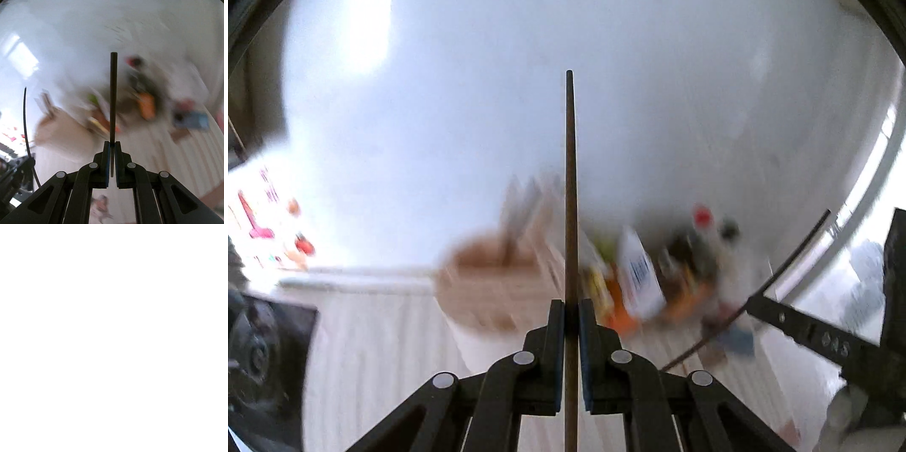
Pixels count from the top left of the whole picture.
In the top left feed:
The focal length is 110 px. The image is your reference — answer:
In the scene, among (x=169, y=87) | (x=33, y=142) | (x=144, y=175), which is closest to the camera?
(x=144, y=175)

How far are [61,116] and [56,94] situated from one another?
121 millimetres

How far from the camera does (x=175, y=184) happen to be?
0.162 ft

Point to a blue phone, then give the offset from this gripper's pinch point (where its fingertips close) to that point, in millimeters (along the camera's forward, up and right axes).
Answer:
(193,120), offset (186, 10, 313)

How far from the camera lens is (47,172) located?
1.408 feet

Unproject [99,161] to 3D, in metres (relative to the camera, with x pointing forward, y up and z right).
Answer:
(0.085, -0.043, -0.011)

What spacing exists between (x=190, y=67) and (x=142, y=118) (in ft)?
0.856

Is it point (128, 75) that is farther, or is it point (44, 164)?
point (44, 164)

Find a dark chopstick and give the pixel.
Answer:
(113, 96)

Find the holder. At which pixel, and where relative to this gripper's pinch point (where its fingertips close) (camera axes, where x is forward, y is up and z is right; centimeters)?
(57, 134), offset (14.2, -2.2, -15.7)

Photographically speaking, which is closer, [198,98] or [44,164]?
[198,98]

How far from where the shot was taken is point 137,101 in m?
0.327

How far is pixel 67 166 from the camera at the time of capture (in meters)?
0.413

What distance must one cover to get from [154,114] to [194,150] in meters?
0.206

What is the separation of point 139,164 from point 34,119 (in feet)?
1.743

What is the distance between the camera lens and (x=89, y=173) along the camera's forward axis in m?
0.066

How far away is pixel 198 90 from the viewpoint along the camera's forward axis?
25.0cm

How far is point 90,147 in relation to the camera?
38.2 centimetres

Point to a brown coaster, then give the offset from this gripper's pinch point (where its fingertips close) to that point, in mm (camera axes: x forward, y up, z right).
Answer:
[180, 135], offset (187, -41, 246)

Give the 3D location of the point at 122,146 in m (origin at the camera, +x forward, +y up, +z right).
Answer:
(0.382, -0.129, 0.041)

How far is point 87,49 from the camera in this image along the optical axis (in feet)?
0.910
